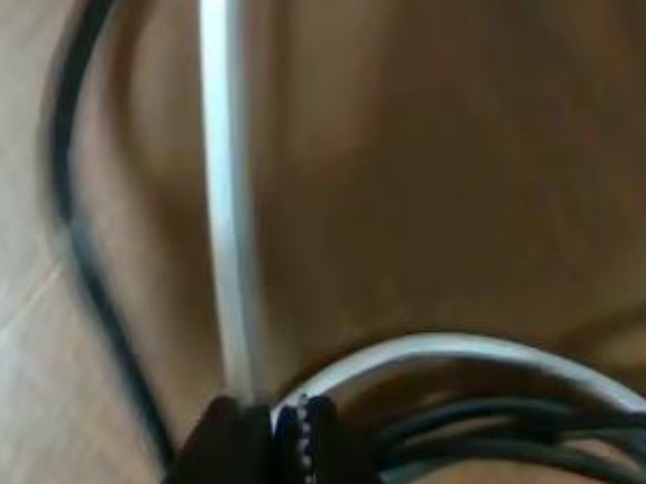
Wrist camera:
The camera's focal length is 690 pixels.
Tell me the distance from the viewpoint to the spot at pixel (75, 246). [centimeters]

10.6cm.

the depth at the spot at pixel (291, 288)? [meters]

0.116m.

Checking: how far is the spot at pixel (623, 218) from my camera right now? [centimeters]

12.7cm.

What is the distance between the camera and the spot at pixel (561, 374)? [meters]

0.131m.

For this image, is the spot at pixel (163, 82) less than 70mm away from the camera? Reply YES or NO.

NO.

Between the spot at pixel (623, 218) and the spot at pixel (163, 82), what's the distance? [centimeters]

8.4cm.

